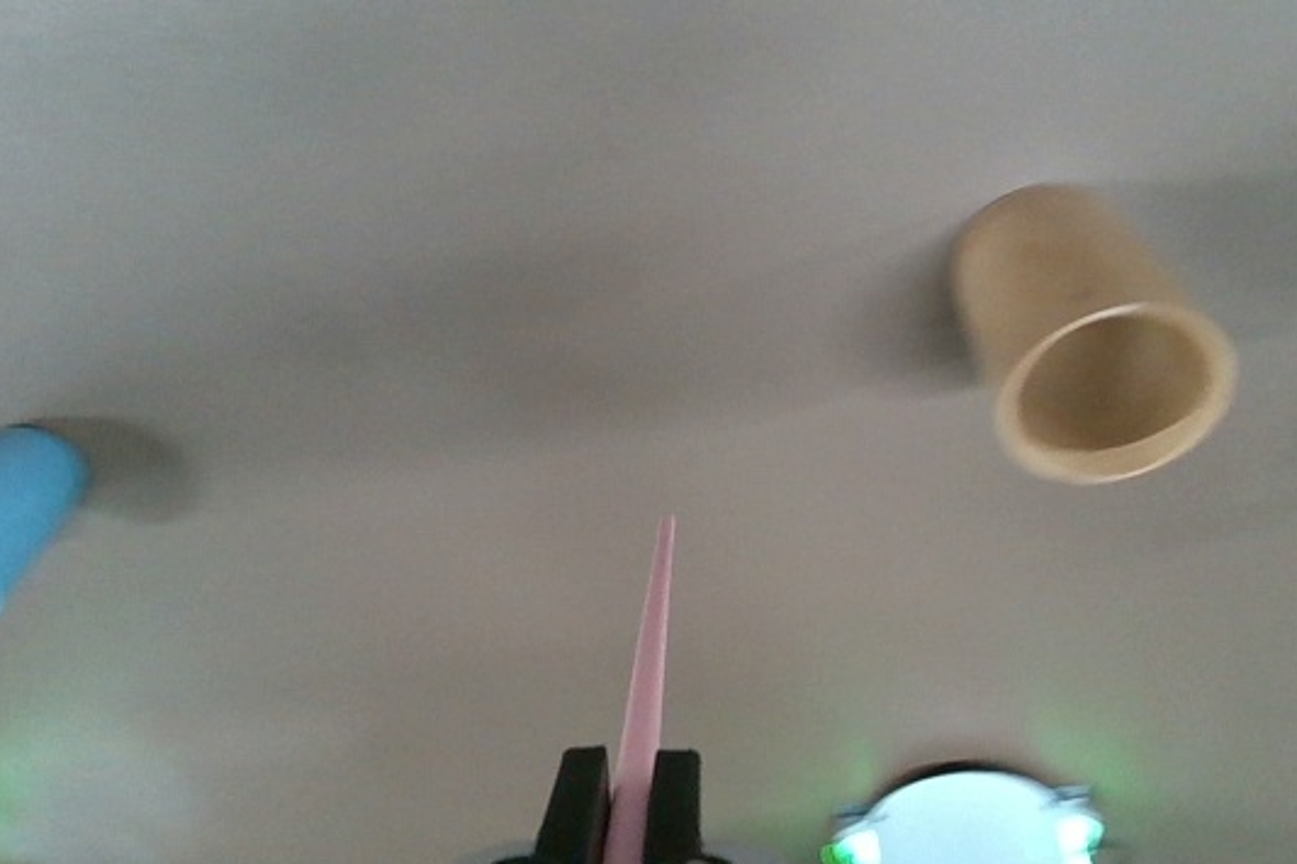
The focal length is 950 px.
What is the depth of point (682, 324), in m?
0.49
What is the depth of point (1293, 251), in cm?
44.7
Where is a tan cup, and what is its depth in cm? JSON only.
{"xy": [1113, 376], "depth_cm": 41.4}
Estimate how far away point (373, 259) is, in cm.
48.0
